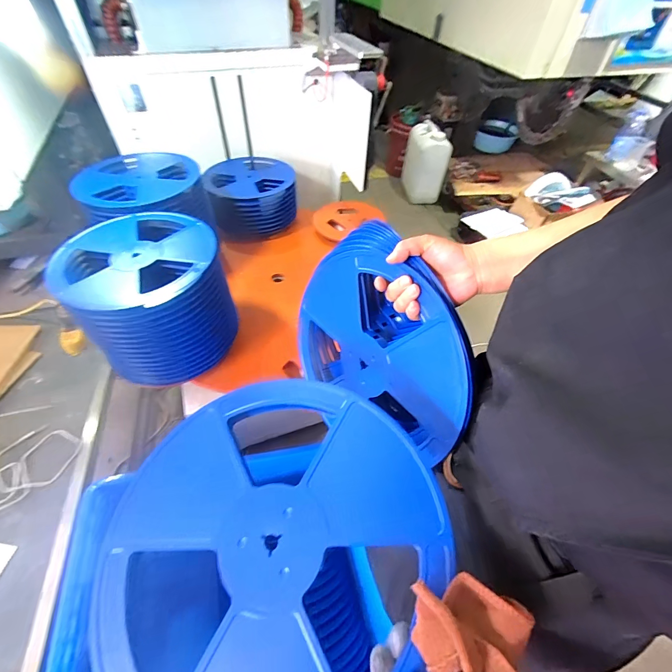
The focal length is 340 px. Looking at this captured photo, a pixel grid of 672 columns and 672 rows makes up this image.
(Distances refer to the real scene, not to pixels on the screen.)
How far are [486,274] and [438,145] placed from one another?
225.8 centimetres

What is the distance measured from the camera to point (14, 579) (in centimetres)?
64.5

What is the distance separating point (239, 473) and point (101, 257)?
2.118 ft

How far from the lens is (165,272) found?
0.725 meters

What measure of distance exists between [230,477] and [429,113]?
283.1cm

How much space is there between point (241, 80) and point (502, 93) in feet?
6.094

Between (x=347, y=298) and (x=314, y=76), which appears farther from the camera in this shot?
(x=314, y=76)

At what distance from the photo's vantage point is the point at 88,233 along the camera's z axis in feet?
2.532

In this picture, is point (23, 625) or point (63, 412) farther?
point (63, 412)

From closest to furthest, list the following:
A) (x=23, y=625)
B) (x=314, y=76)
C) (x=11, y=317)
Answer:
1. (x=23, y=625)
2. (x=11, y=317)
3. (x=314, y=76)

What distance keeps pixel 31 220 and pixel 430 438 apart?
230.5cm

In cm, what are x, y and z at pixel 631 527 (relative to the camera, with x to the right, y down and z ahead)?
(14.1, 9.1, 16.5)

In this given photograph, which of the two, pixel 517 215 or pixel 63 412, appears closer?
pixel 63 412

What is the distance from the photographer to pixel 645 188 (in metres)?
0.231

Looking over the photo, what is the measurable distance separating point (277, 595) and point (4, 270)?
2.445m

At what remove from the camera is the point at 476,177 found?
2351mm

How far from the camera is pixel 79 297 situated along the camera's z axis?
0.626 meters

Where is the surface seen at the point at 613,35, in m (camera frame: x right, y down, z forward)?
(1.291, -1.398, 1.601)

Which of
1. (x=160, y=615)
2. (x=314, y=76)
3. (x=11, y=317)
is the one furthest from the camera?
(x=314, y=76)

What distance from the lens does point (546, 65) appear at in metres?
1.574

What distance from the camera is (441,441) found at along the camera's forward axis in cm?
42.7

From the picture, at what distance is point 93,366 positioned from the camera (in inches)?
37.95

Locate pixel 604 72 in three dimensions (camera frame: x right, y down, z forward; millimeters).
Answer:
(1352, -1326, 1735)
